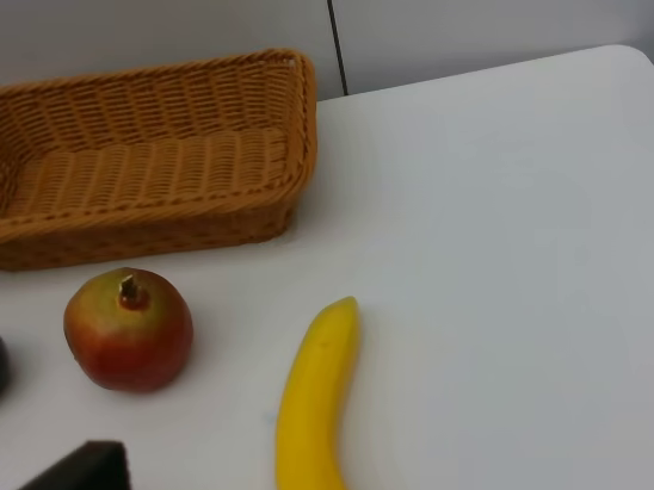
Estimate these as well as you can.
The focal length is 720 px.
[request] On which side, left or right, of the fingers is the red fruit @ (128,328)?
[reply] Left
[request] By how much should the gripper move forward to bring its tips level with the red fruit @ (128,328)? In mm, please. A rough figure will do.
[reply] 274 mm
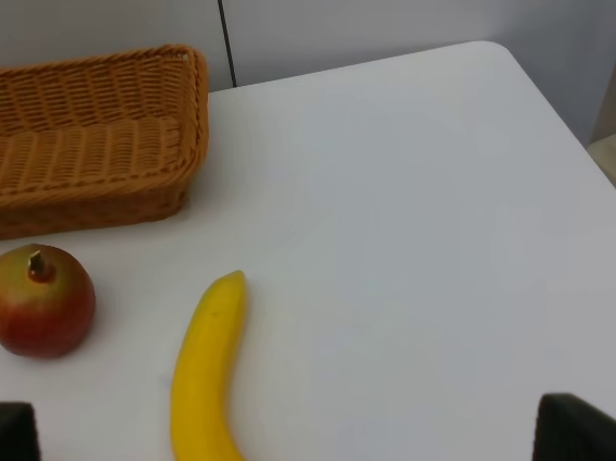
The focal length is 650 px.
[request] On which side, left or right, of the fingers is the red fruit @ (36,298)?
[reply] Left
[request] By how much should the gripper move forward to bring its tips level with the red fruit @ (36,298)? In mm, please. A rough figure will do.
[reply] 274 mm
